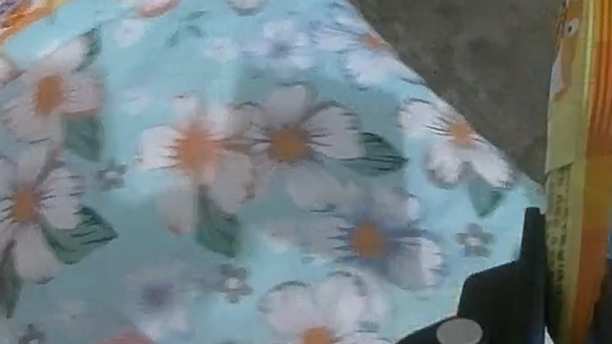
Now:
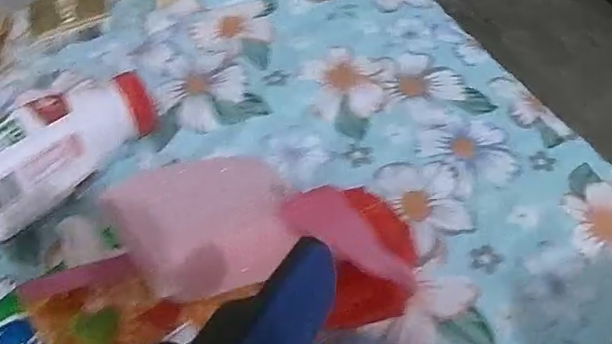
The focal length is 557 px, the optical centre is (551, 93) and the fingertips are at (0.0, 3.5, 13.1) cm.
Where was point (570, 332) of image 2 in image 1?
out of view
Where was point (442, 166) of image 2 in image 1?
[343, 279]
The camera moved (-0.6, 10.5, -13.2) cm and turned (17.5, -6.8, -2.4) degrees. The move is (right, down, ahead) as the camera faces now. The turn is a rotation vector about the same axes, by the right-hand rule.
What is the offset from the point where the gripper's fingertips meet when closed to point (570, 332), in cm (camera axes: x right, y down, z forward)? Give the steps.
In image 1: out of view, so can't triangulate
Estimated depth ≈ 27.0 cm
Right of the camera ≈ 0.9 cm
Down from the camera ≈ 12.4 cm
Offset = (right, down, depth) - fingertips = (0.9, 12.4, 27.0) - (0.0, 3.5, 13.1) = (0.9, 8.9, 13.9) cm
Between the fingers? no
